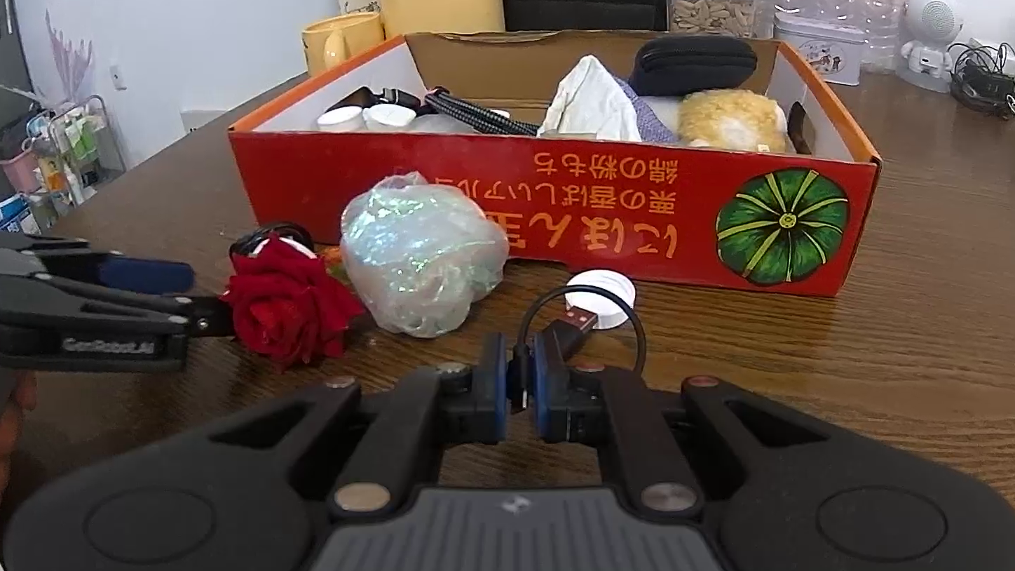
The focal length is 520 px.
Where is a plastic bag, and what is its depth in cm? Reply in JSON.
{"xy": [421, 251], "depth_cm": 19.4}
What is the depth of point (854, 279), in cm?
22.0
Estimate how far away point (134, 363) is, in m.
0.14
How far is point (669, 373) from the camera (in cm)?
18.9
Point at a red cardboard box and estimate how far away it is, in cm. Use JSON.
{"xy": [663, 212], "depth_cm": 21.1}
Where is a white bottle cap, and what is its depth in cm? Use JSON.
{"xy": [608, 311], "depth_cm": 20.9}
